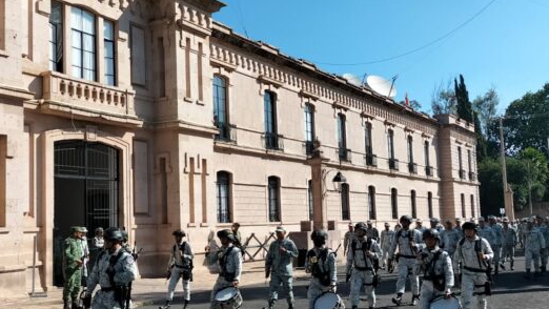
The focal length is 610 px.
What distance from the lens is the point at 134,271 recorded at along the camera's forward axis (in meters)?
8.14

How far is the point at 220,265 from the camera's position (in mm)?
11188

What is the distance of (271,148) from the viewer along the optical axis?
1061 inches

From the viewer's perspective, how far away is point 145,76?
20.3 metres

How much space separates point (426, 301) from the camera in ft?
30.0

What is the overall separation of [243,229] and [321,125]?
904 cm

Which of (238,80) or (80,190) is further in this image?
(238,80)

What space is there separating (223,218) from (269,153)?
4213mm

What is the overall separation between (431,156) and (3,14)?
36.3m

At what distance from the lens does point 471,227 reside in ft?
36.1

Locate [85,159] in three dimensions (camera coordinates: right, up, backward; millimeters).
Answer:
(-5600, -140, -17847)

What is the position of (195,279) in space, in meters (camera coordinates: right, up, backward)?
(-2.60, -4.07, -19.73)

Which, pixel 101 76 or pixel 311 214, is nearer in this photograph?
pixel 101 76

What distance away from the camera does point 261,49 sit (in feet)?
86.3

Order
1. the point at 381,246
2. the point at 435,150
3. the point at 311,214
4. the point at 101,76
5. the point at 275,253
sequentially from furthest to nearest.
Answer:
the point at 435,150 > the point at 311,214 > the point at 381,246 > the point at 101,76 > the point at 275,253

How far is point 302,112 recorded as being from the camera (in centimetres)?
2971

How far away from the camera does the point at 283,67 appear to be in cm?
2834

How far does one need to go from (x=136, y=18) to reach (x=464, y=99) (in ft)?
189

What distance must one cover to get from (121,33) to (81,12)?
61.3 inches

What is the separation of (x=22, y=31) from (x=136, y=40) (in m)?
4.57

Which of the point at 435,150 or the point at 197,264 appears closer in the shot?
the point at 197,264

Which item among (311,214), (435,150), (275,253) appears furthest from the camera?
(435,150)

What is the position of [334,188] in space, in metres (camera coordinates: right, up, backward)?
(3.09, -1.75, -31.26)
